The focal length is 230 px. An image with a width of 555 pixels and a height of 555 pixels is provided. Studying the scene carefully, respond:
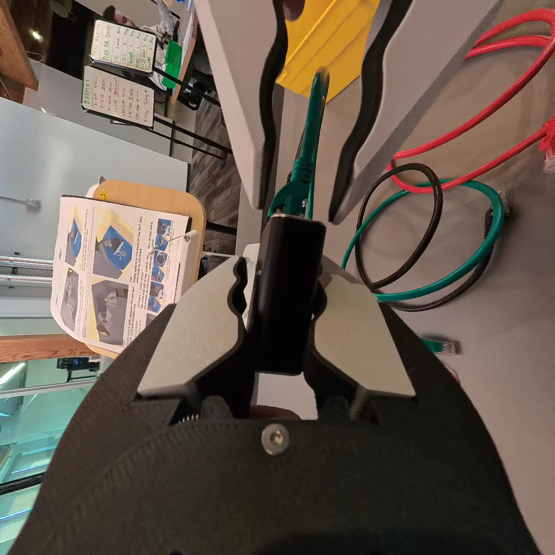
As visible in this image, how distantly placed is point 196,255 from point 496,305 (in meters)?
0.392

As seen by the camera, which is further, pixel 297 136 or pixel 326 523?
pixel 297 136

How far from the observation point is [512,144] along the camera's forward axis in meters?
0.197

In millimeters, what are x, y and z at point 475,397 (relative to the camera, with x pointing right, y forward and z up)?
(172, 202, -104)

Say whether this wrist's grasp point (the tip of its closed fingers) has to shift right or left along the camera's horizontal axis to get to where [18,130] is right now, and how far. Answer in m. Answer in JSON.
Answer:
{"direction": "left", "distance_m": 3.619}

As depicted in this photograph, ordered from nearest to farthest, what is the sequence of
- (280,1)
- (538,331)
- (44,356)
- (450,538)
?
(450,538), (280,1), (538,331), (44,356)

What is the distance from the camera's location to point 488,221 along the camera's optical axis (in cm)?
20.0

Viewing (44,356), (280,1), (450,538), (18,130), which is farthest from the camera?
(18,130)

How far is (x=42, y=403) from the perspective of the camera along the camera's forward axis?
3896mm

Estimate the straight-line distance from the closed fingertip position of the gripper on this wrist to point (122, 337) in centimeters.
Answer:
44.9

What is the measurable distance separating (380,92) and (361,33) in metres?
0.333

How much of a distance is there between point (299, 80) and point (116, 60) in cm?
162.3

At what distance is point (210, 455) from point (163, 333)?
0.044 meters

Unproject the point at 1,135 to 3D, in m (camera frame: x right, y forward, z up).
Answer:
(-3.750, 3.161, 1.933)

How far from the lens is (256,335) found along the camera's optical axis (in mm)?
86

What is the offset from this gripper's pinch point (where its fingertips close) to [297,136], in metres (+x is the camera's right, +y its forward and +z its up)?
(0.040, 0.316, 0.266)

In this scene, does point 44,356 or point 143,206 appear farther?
point 44,356

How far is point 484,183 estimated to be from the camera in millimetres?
193

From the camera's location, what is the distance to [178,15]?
261.9 cm

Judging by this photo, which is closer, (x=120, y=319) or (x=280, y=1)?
(x=280, y=1)

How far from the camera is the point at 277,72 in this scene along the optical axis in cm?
6.9

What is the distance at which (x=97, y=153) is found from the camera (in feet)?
12.232

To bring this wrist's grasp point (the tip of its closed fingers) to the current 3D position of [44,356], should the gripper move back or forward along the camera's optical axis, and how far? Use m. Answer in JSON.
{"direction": "forward", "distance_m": 1.859}

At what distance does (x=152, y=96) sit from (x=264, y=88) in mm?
1756

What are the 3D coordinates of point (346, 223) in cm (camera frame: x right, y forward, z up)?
(10.0, 33.9, 7.8)

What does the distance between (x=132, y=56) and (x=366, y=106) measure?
1929 millimetres

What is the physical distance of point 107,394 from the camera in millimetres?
61
